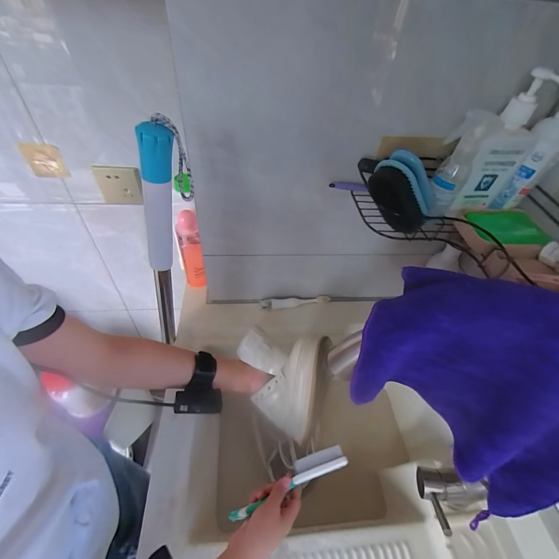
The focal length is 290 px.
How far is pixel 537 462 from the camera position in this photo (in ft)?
1.00

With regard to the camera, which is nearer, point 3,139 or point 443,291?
point 443,291

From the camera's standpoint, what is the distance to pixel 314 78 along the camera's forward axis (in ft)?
1.26

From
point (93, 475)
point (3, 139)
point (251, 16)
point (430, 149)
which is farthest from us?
point (3, 139)

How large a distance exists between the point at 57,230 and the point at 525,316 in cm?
91.0

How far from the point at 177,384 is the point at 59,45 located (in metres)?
0.57

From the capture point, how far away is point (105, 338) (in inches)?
16.06

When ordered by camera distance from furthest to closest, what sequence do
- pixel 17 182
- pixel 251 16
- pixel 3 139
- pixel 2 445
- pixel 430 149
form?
pixel 17 182, pixel 3 139, pixel 430 149, pixel 251 16, pixel 2 445

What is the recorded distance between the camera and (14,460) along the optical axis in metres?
0.22

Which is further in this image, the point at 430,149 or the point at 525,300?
the point at 430,149

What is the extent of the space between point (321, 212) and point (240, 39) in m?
0.27

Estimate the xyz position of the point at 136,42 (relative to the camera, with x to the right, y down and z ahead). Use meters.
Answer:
(-0.217, -0.358, 0.442)

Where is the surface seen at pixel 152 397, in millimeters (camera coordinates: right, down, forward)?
(-615, 571, 1404)

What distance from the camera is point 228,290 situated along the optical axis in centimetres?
66.2

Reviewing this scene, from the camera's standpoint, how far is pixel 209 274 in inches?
24.54

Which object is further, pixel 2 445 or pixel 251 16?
pixel 251 16

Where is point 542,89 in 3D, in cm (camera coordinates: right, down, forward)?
(32.2, -23.3, 35.9)

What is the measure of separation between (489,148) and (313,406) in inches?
17.77

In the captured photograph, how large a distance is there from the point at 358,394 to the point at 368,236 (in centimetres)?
31.8

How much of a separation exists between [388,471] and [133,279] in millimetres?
820

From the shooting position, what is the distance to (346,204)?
513mm

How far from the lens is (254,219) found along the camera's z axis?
0.54 m

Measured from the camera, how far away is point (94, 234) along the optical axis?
743 mm
